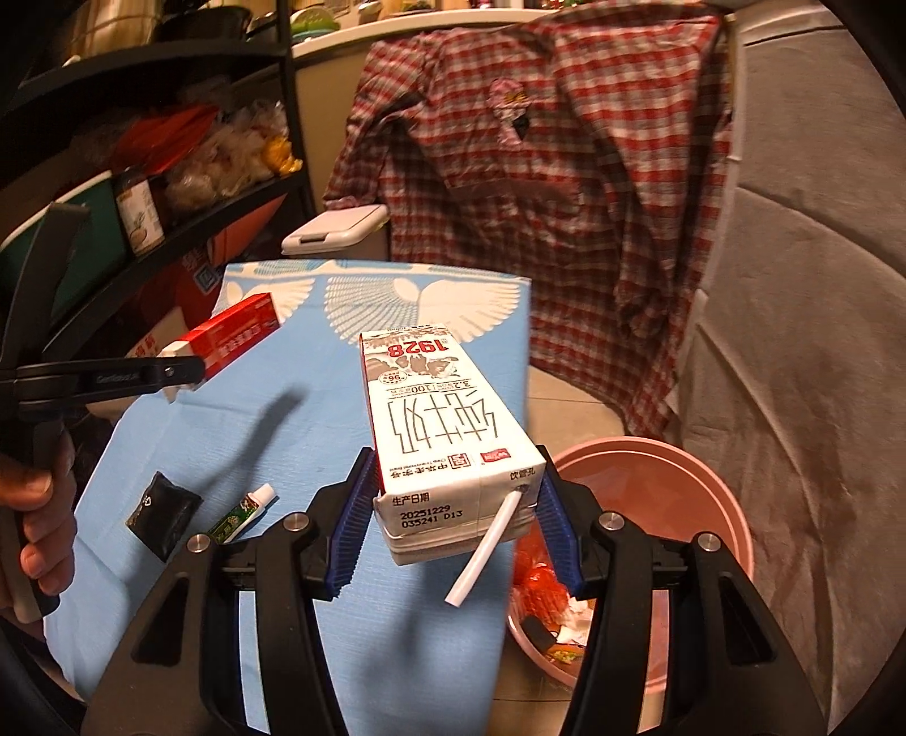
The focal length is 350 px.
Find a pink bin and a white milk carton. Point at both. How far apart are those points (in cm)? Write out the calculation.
Pink bin: pixel (707, 510), depth ≈ 27.1 cm
White milk carton: pixel (447, 429), depth ≈ 10.9 cm
Gap across the image ≈ 29.7 cm
Depth gap = 27.1 - 10.9 = 16.2 cm
Straight-line distance = √(gap across the image² + depth gap²) = √(29.7² + 16.2²) = 33.8 cm
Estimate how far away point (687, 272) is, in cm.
41.2
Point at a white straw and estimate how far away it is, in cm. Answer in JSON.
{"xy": [487, 543], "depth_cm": 9.1}
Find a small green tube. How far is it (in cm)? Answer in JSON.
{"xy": [240, 513], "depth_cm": 21.6}
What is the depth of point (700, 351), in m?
0.371
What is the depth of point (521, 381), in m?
0.324
